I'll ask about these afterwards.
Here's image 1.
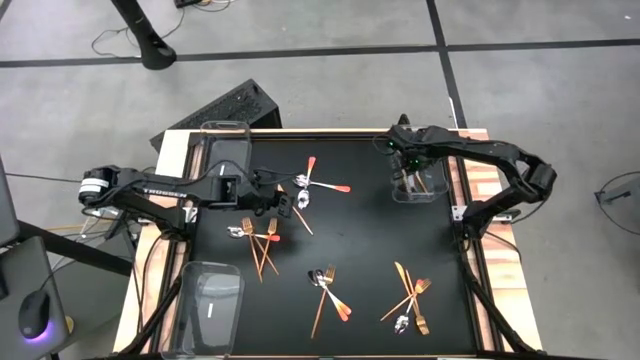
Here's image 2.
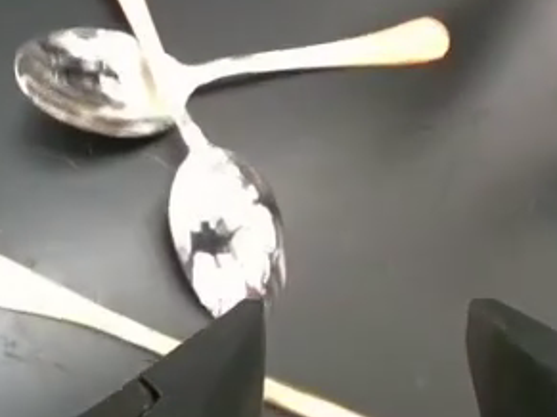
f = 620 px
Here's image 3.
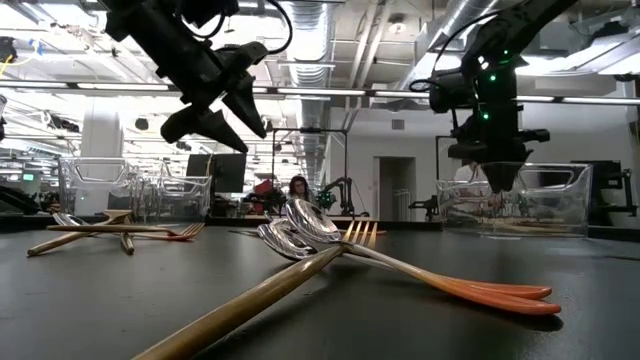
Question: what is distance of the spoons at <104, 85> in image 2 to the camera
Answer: It's about 8.4 in away.

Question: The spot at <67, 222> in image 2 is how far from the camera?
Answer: 8.6 in.

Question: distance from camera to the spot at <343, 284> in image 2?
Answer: Close to 9.8 in.

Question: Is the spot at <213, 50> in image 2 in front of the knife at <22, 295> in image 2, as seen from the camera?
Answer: No

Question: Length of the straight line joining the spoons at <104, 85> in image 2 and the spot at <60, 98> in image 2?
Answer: The distance is about 0.6 in.

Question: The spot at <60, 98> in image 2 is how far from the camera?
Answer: Close to 8.0 in.

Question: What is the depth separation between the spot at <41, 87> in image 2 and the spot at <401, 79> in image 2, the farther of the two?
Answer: Looks like 3.7 in.

